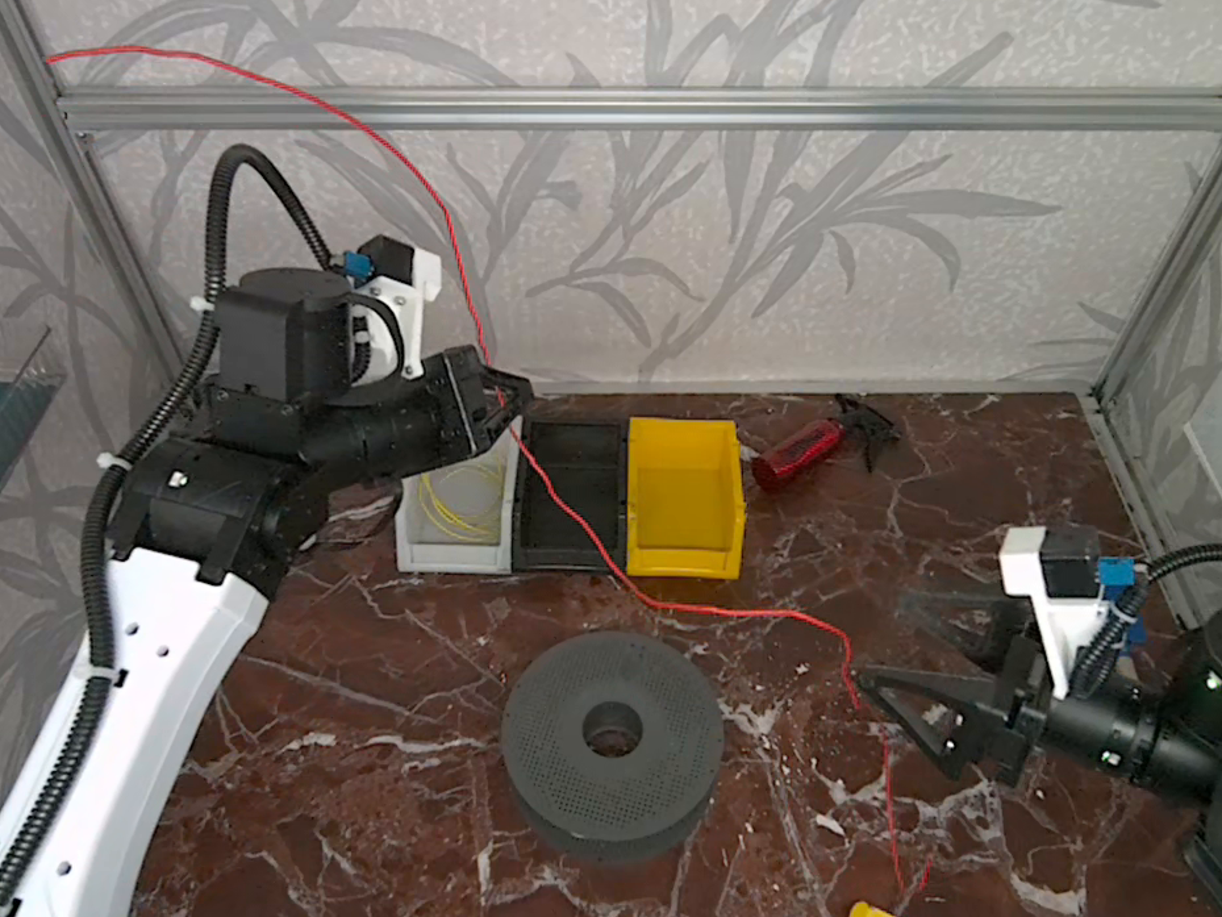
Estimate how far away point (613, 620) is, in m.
1.024
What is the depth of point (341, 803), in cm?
90.0
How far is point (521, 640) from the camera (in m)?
1.004
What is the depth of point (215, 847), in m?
0.873
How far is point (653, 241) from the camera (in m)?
1.116
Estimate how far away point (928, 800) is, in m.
0.904
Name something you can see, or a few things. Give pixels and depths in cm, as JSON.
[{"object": "grey cable spool", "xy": [567, 793], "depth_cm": 83.7}, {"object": "red black spray bottle", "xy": [789, 451], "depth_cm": 112.6}]
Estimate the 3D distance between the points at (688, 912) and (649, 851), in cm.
5.9
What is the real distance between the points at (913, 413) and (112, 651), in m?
1.013
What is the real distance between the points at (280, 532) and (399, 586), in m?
0.590
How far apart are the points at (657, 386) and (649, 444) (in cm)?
20.1
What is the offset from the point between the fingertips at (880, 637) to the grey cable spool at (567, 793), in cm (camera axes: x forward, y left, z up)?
22.2, 20.8, -17.3
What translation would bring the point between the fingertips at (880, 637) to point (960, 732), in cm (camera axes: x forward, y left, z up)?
-6.2, -2.8, -4.4
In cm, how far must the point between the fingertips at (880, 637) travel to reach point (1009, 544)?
11.4
